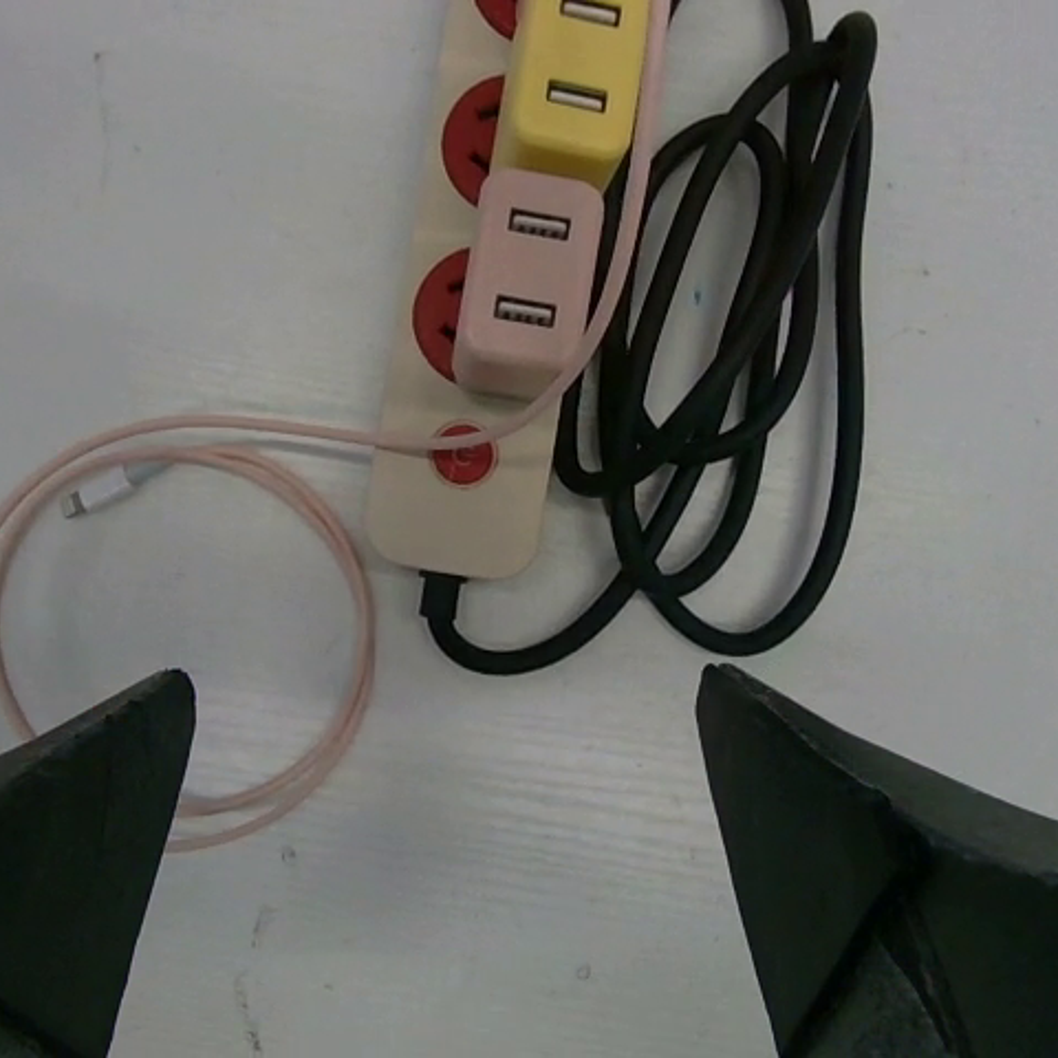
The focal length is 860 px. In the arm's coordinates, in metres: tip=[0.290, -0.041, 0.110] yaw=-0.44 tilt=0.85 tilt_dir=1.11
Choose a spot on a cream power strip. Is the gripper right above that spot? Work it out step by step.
Cream power strip: pixel (448, 512)
Going straight down, the gripper lands at: (451, 628)
Gap right in the picture ≈ -0.001 m
Gap up in the picture ≈ 0.030 m
Picture right, in the arm's axes = (cos(yaw), sin(yaw)) = (cos(-0.44), sin(-0.44)) = (0.905, -0.426)
Picture up, in the arm's axes = (-sin(yaw), cos(yaw)) = (0.426, 0.905)
Move = gap right × picture right + gap up × picture up = -0.001 × (0.905, -0.426) + 0.030 × (0.426, 0.905) = (0.012, 0.028) m
New position = tip + move = (0.290, -0.041) + (0.012, 0.028) = (0.302, -0.013) m
Length of the move = √(0.012² + 0.028²) = 0.030 m
Lined up (within 0.02 m)? 0.030 ≥ 0.02, so no
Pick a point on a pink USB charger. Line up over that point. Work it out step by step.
Pink USB charger: pixel (532, 265)
Going straight down, the gripper lands at: (451, 628)
Gap right in the picture ≈ 0.016 m
Gap up in the picture ≈ 0.078 m
Picture right, in the arm's axes = (cos(yaw), sin(yaw)) = (cos(-0.44), sin(-0.44)) = (0.905, -0.426)
Picture up, in the arm's axes = (-sin(yaw), cos(yaw)) = (0.426, 0.905)
Move = gap right × picture right + gap up × picture up = 0.016 × (0.905, -0.426) + 0.078 × (0.426, 0.905) = (0.048, 0.064) m
New position = tip + move = (0.290, -0.041) + (0.048, 0.064) = (0.338, 0.023) m
Length of the move = √(0.048² + 0.064²) = 0.080 m
Lined up to begin with (within 0.02 m)? 0.080 ≥ 0.02, so no
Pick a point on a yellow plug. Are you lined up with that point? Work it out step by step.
Yellow plug: pixel (576, 65)
Going straight down, the gripper lands at: (451, 628)
Gap right in the picture ≈ 0.025 m
Gap up in the picture ≈ 0.120 m
Picture right, in the arm's axes = (cos(yaw), sin(yaw)) = (cos(-0.44), sin(-0.44)) = (0.905, -0.426)
Picture up, in the arm's axes = (-sin(yaw), cos(yaw)) = (0.426, 0.905)
Move = gap right × picture right + gap up × picture up = 0.025 × (0.905, -0.426) + 0.120 × (0.426, 0.905) = (0.074, 0.098) m
New position = tip + move = (0.290, -0.041) + (0.074, 0.098) = (0.364, 0.057) m
Length of the move = √(0.074² + 0.098²) = 0.123 m
Lined up (within 0.02 m)? 0.123 ≥ 0.02, so no
